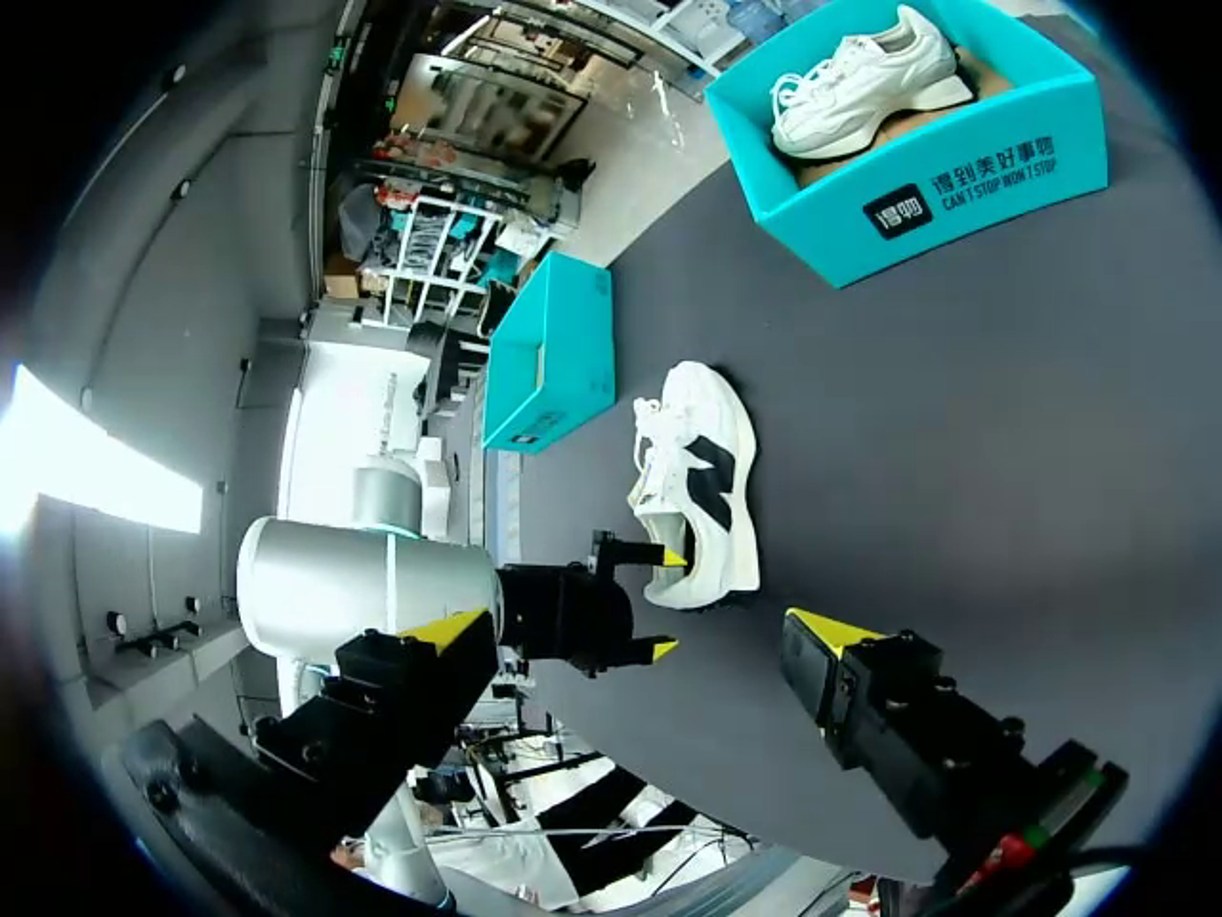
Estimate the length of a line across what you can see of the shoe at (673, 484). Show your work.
Physical span ≈ 12.2 cm
Edges: (634, 486), (745, 483)
Apparent span = sqrt((745 - 634)^2 + (486 - 483)^2) = 111 px
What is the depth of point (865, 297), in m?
0.333
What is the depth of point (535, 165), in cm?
285.9
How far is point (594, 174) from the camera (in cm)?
280.0
